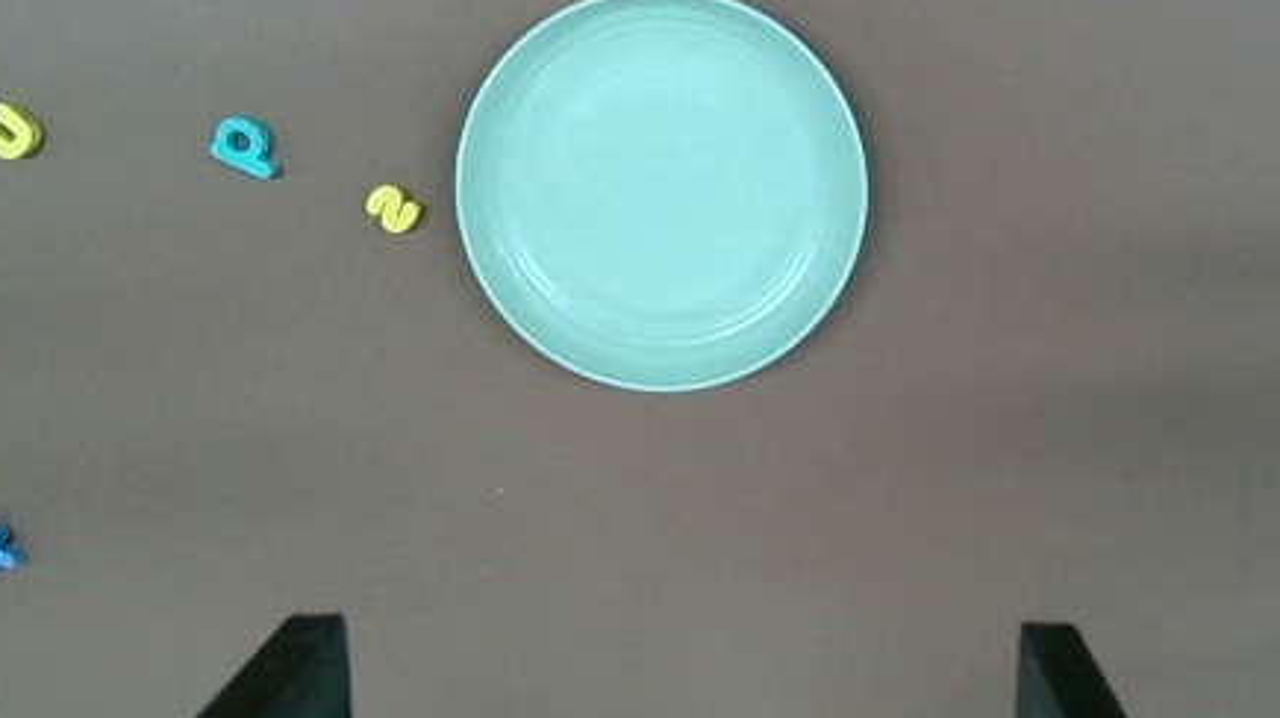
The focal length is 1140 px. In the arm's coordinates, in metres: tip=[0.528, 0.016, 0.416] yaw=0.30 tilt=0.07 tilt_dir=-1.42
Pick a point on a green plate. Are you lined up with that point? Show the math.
Green plate: pixel (663, 189)
Spot straight below the gripper: (747, 205)
Gap right in the image ≈ -0.042 m
Gap up in the image ≈ 0.008 m
Image right, in the arm's axes = (cos(yaw), sin(yaw)) = (cos(0.30), sin(0.30)) = (0.955, 0.296)
Image up, in the arm's axes = (-sin(yaw), cos(yaw)) = (-0.296, 0.955)
Move = gap right × image right + gap up × image up = -0.042 × (0.955, 0.296) + 0.008 × (-0.296, 0.955) = (-0.042, -0.005) m
Target = tip + move = (0.528, 0.016) + (-0.042, -0.005) = (0.486, 0.011) m
Length of the move = √((-0.042)² + (-0.005)²) = 0.042 m
Lined up (within 0.02 m)? 0.042 ≥ 0.02, so no
